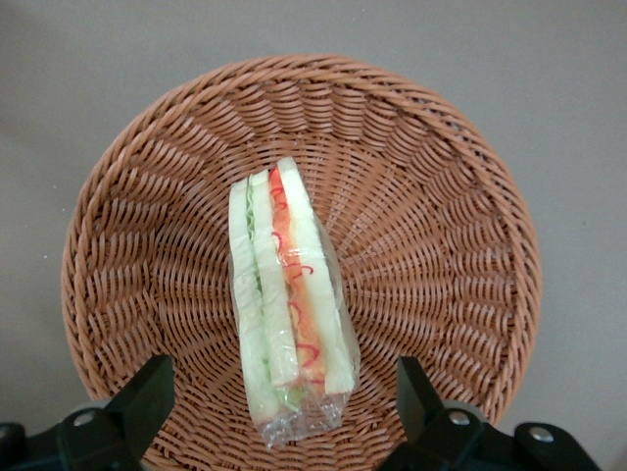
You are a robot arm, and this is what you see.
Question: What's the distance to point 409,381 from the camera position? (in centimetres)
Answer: 12.6 cm

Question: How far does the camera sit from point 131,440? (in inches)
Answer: 4.5 in

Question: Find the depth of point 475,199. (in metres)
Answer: 0.234 m

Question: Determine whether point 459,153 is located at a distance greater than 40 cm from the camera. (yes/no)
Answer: No

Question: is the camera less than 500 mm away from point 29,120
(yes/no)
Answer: Yes

